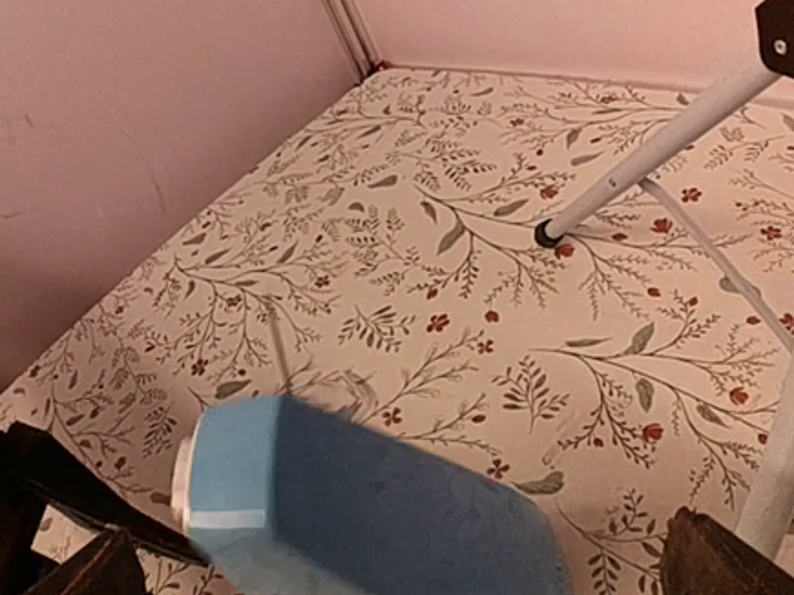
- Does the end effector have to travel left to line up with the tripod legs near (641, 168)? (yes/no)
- no
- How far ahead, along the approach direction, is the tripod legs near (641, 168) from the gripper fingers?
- roughly 19.4 cm
